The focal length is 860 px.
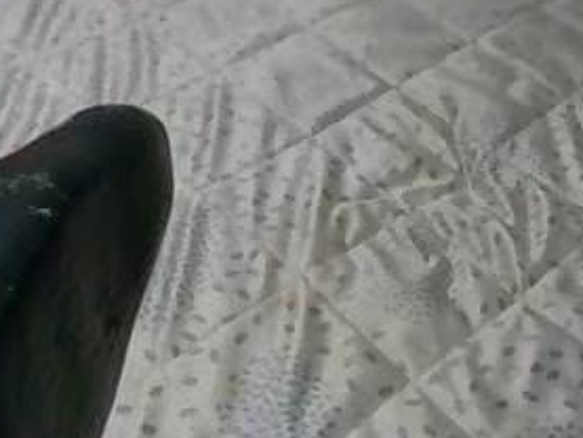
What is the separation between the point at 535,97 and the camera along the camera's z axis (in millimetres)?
642

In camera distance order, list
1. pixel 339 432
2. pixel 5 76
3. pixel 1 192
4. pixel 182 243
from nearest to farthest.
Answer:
pixel 1 192
pixel 339 432
pixel 182 243
pixel 5 76

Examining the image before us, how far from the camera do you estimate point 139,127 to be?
0.317 ft

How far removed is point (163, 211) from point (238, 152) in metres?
0.480

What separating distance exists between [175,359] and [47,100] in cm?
22.9

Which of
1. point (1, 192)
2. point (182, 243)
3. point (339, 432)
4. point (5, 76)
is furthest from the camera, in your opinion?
point (5, 76)

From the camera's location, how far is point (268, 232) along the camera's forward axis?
1.774ft

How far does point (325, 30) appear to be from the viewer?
0.681 metres

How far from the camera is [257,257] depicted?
1.728 ft

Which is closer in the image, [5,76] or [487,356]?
[487,356]

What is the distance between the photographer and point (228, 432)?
0.455 meters

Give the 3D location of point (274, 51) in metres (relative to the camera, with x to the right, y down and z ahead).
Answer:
(-0.013, -0.129, 0.660)

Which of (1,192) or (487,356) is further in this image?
(487,356)

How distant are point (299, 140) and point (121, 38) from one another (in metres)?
0.170

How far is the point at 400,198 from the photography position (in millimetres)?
564

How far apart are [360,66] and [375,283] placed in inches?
8.12

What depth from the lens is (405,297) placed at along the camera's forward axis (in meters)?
0.512

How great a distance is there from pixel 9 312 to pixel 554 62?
2.174 ft

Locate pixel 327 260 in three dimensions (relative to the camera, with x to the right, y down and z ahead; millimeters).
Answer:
(22, 25, 529)

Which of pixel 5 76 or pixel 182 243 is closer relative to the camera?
pixel 182 243

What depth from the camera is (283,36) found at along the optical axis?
2.208 feet

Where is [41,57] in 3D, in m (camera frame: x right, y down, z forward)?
(-0.182, -0.118, 0.639)

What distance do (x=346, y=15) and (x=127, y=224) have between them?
2.066 ft
